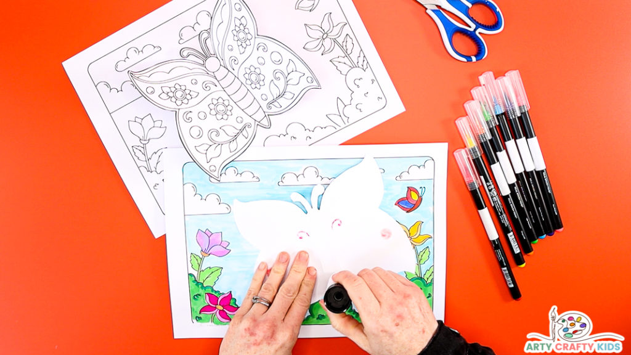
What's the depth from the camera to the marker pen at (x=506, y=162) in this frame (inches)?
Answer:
18.1 in
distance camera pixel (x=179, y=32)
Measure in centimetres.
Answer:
45.2 cm
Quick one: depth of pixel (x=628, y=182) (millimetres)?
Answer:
479 mm
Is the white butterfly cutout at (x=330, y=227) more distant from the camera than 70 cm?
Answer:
No
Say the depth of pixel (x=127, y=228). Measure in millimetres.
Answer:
476 mm
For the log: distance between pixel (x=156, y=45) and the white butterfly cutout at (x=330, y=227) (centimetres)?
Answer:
25.8 cm
